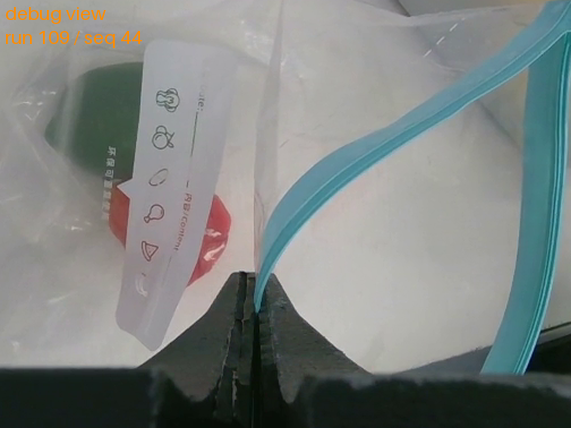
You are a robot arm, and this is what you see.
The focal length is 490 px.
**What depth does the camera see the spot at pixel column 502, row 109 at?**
roughly 40.5 centimeters

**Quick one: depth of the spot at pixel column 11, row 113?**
roughly 28.5 centimeters

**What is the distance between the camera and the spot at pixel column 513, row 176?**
roughly 43.8 centimeters

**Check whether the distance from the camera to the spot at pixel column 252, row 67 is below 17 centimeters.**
no

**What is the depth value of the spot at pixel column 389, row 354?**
roughly 38.8 centimeters

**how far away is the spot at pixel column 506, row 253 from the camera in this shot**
roughly 43.5 centimeters

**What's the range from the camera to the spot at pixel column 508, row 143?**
roughly 43.5 centimeters

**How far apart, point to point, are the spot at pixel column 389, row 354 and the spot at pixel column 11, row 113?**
roughly 31.4 centimeters

